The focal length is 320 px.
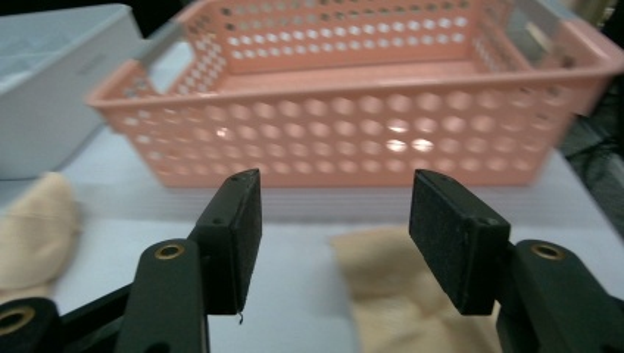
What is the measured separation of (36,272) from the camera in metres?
0.189

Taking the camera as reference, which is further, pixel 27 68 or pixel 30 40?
pixel 30 40

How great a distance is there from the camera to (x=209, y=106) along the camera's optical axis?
0.185m

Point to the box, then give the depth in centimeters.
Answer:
[381, 133], 18.6 centimeters

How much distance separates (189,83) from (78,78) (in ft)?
0.355

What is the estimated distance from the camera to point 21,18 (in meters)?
0.413

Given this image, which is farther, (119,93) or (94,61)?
(94,61)

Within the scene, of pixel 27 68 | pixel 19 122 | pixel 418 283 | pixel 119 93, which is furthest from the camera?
pixel 27 68

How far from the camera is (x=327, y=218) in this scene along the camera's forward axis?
0.210 m

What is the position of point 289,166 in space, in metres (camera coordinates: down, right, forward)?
(-0.006, -0.015, 0.216)

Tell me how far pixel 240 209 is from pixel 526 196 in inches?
7.72

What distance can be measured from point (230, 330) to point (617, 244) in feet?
0.696

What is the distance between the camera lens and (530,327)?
0.063 m

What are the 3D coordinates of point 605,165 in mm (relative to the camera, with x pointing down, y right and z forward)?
(-39, 1069, 1153)

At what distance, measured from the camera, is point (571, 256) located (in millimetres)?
65

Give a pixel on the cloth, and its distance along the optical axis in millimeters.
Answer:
(381, 293), 167 millimeters

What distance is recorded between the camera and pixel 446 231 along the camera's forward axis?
0.081 metres

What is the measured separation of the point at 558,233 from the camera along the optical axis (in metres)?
0.181

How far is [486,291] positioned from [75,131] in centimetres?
35.6
